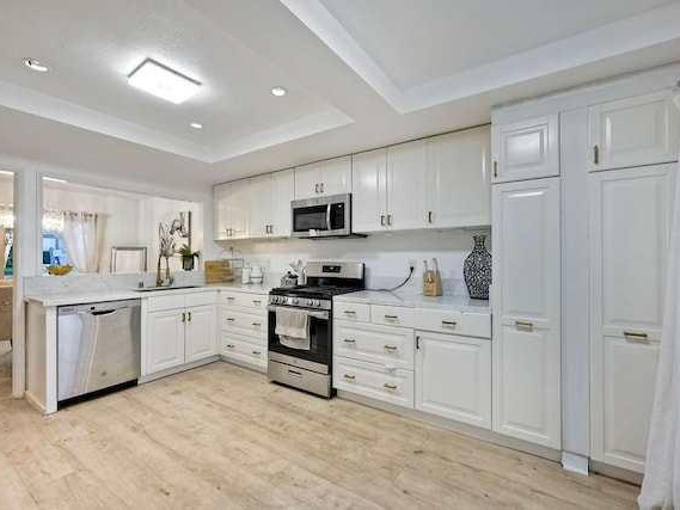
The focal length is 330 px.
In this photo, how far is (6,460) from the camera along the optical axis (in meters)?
2.02

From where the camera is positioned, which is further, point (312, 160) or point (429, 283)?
point (312, 160)

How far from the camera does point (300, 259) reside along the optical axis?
390 cm

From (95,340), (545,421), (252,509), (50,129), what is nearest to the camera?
(252,509)

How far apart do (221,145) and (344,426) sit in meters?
2.81

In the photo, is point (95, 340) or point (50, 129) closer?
point (50, 129)

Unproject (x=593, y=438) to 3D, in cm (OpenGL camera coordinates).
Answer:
(143, -104, -181)

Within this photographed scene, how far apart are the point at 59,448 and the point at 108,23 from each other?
2.53 metres

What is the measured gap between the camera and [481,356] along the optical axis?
2.15 meters

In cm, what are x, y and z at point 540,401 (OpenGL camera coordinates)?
(121, -89, -194)

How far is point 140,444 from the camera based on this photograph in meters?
2.17

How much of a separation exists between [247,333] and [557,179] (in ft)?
10.2

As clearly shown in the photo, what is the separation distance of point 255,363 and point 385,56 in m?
3.05

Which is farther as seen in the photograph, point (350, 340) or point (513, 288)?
point (350, 340)

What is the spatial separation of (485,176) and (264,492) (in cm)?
246

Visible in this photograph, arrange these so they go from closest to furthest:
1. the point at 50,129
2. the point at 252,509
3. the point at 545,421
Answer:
the point at 252,509, the point at 545,421, the point at 50,129

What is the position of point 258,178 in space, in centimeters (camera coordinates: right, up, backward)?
(-96, 91, -389)

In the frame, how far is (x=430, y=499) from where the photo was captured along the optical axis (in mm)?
1660

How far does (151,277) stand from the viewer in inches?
151

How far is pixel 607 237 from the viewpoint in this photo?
1.78 metres

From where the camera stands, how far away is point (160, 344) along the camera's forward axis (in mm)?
3314

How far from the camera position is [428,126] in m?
2.46

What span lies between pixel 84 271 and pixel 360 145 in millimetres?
3303
